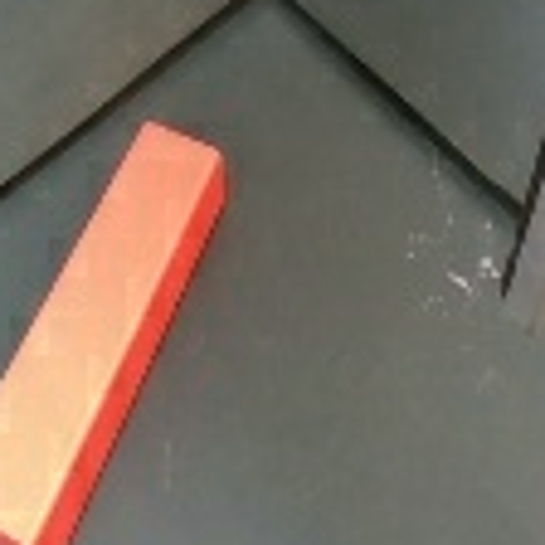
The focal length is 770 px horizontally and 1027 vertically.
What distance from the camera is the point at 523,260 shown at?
12.6cm

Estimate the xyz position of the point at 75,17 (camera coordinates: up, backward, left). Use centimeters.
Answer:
(9.3, -37.2, 9.5)

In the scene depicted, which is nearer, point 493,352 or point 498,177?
point 493,352

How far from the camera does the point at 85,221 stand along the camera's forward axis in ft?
1.181

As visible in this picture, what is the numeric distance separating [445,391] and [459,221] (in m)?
0.070

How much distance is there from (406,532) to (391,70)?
17.8 centimetres

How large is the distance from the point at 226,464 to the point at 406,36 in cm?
18.5

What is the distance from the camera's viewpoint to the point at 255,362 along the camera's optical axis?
32.4 cm

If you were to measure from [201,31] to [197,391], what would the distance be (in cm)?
16.8

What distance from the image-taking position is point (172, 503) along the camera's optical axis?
0.296 metres

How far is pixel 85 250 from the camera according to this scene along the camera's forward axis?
320 mm

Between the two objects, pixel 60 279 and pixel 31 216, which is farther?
pixel 31 216

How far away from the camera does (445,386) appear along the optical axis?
316mm

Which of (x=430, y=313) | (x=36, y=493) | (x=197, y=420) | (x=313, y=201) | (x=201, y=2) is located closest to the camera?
(x=36, y=493)

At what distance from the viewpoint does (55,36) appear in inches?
14.50

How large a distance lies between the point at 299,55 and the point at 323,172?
6.4 centimetres

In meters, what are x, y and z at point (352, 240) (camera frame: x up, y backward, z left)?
(0.011, -0.352, -0.037)

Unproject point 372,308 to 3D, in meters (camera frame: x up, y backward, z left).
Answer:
(-0.012, -0.334, -0.044)

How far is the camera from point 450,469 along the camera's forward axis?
0.300m

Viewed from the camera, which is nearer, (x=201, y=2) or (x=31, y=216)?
(x=31, y=216)

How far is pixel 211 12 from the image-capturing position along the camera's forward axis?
410 millimetres

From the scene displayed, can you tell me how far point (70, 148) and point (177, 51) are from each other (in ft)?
0.236

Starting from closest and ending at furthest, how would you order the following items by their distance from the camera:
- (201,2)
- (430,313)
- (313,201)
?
(430,313), (313,201), (201,2)
